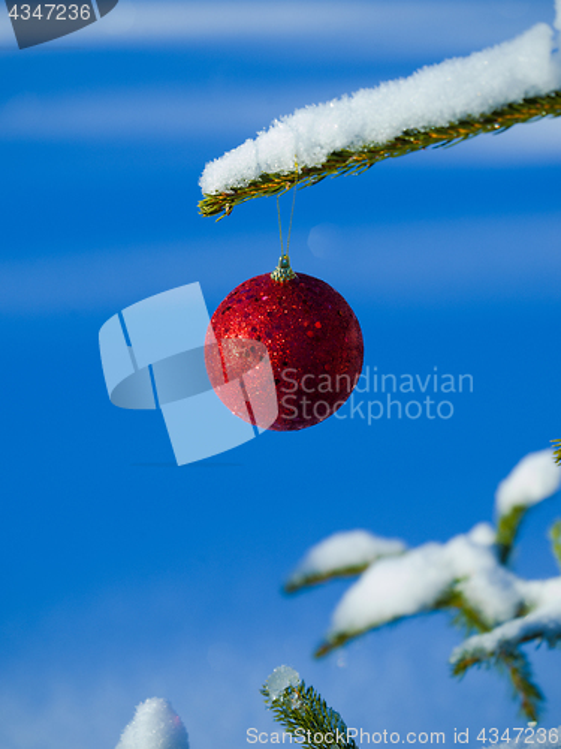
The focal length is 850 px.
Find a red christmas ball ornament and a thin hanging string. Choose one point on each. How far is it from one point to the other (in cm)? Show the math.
Red christmas ball ornament: at (283, 349), depth ≈ 42.0 cm
Thin hanging string: at (290, 217), depth ≈ 42.3 cm
Difference in the image plane ≈ 6.6 cm
Depth difference = 42.3 - 42.0 = 0.3 cm
Straight-line distance = sqrt(difference in the image plane^2 + depth difference^2) = sqrt(6.6^2 + 0.3^2) = 6.6 cm
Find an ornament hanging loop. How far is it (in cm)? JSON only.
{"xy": [284, 258], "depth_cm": 43.5}
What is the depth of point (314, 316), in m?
0.426
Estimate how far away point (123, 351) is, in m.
0.566
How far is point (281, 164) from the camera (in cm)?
38.1
